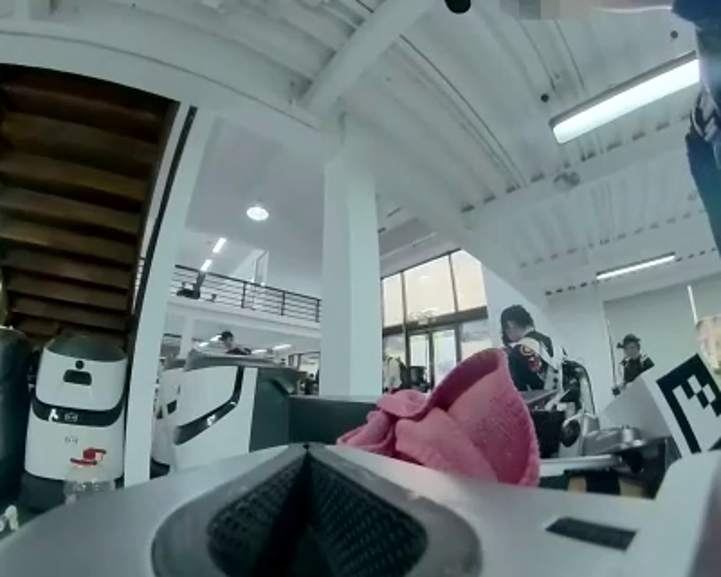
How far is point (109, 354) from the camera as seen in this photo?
1161mm

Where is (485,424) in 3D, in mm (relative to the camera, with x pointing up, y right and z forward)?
(-52, 51, 100)

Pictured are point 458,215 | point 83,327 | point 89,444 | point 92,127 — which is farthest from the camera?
point 458,215

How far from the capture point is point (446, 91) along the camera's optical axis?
1.592 m

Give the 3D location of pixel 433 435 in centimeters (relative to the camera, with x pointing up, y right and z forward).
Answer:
(-6.2, 3.3, 10.9)

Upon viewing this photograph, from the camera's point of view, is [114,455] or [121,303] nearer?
[114,455]

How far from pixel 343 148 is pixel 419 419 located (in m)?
1.846

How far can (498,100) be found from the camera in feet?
5.332

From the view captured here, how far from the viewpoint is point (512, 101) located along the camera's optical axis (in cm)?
162.8

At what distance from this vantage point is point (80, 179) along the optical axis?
1202 mm

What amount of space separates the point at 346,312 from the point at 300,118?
1167 mm

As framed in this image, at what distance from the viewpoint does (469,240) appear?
9.722 ft

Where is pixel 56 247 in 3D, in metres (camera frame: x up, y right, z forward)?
(0.380, -2.253, 1.294)

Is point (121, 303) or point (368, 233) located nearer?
point (368, 233)

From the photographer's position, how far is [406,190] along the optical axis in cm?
216.9

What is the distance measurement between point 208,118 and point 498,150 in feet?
6.857

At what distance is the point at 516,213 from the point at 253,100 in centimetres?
238.7

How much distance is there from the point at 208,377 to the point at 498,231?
3308 millimetres

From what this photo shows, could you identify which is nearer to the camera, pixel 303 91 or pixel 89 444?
pixel 89 444

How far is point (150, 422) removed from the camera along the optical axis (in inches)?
30.67

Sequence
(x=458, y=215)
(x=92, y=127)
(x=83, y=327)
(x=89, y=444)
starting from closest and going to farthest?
(x=89, y=444) < (x=92, y=127) < (x=83, y=327) < (x=458, y=215)

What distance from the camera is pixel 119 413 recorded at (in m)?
1.077

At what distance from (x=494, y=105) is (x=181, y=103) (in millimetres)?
2048
